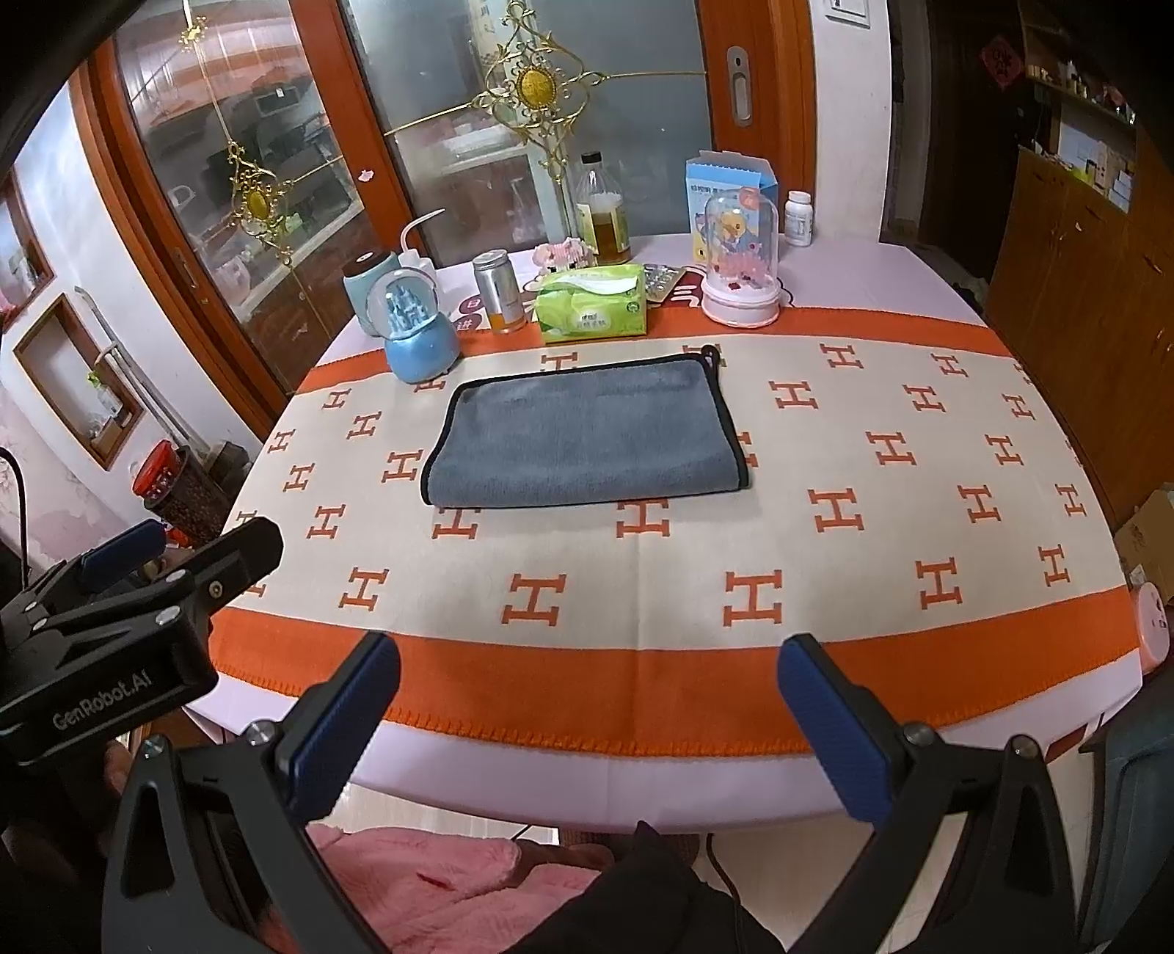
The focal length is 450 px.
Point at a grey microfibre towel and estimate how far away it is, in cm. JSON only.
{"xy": [637, 428], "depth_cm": 43.5}
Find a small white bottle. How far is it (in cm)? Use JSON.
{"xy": [797, 213], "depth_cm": 61.4}
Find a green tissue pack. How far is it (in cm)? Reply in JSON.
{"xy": [580, 303], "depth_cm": 51.2}
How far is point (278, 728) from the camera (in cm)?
7.1
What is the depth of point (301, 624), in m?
0.38
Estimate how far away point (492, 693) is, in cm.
31.9
